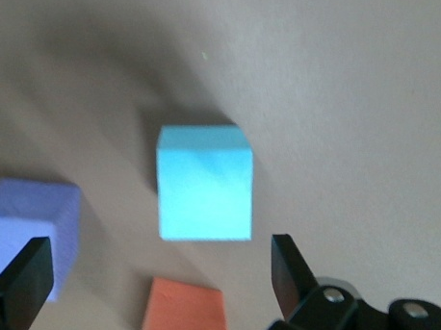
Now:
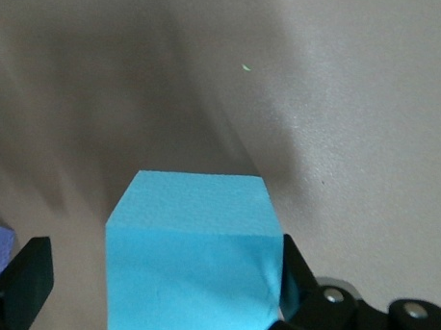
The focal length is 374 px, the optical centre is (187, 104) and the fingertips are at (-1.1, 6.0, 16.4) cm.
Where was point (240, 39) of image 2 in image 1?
[198, 40]
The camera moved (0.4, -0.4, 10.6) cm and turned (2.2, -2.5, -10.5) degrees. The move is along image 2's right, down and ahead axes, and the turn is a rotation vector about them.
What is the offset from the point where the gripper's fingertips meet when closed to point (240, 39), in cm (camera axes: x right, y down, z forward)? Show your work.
Match in image 1: (198, 40)
Lens distortion: small
With the camera's turn undone = (198, 40) rotated by (-2.2, 2.5, 10.5) degrees = (224, 59)
Parallax in y = 59 - 39 = 20 px
Pixels from centre = 59 - 104 = -45 px
Depth = (focal length * move down - pixels from centre * move ahead) / parallax = (374 * (-0.4) - (-45) * 10.6) / 20 = (-149.6 - (-477)) / 20 = 327.4 / 20 = 16.4 cm
Right of the camera = (x - centre x) * depth / focal length = (240 - 187) * 16.4 / 374 = 2.3 cm
Down from the camera = (y - centre y) * depth / focal length = (39 - 104) * 16.4 / 374 = -2.9 cm
From the fingertips = (right, down, depth) - fingertips = (2.3, -2.9, 16.4) - (-1.1, 6.0, 16.4) = (3.4, -8.9, 0.0) cm
Between the fingers? no
